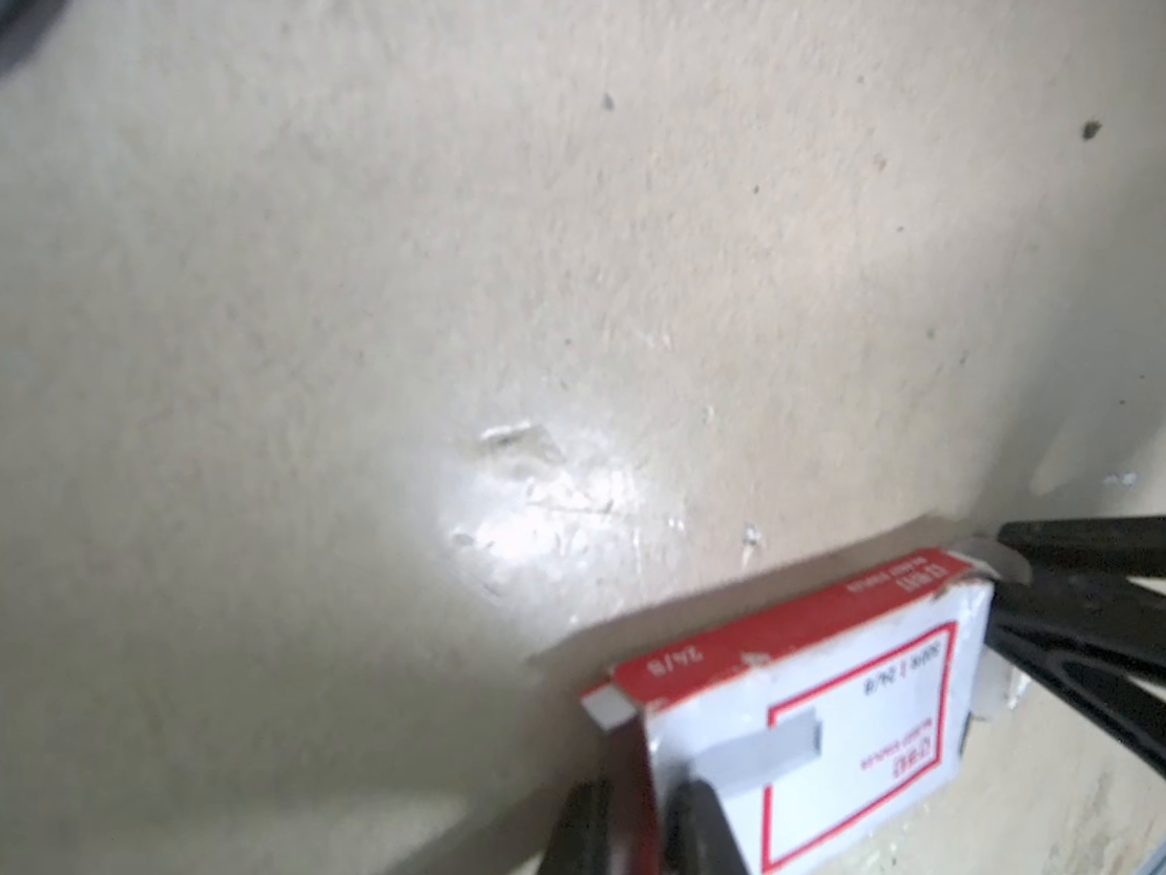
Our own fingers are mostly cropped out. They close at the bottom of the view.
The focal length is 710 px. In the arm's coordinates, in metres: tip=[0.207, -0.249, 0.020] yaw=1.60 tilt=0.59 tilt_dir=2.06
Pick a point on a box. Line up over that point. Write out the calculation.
Box: pixel (854, 750)
Where the gripper would land: (603, 785)
Offset right in the picture ~ 0.039 m
Offset up in the picture ~ -0.002 m
Picture right, in the arm's axes = (cos(yaw), sin(yaw)) = (cos(1.60), sin(1.60)) = (-0.029, 1.000)
Picture up, in the arm's axes = (-sin(yaw), cos(yaw)) = (-1.000, -0.029)
Move = offset right * picture right + offset up * picture up = 0.039 * (-0.029, 1.000) + (-0.002) * (-1.000, -0.029) = (0.001, 0.039) m
Goal = tip + move = (0.207, -0.249) + (0.001, 0.039) = (0.208, -0.210) m
Length of the move = sqrt(0.001**2 + 0.039**2) = 0.039 m
Already lined up (within 0.02 m)? 0.039 >= 0.02, so no
